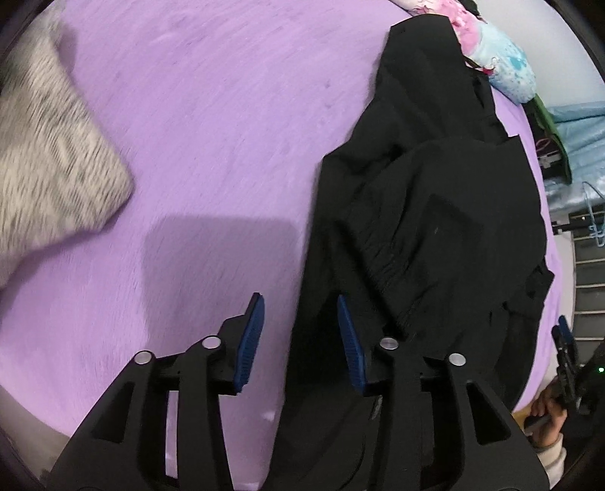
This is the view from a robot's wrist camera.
(1) For my depth test, please say which of the point at <459, 110> and the point at <370, 415> is the farther object.
Solution: the point at <459, 110>
(2) Work out how far the purple bedsheet seen at <211, 113> is from the point at <207, 306>.
Solution: 14.6 cm
(3) How far is the point at <147, 404> from the point at <156, 79>?
Solution: 23.2 cm
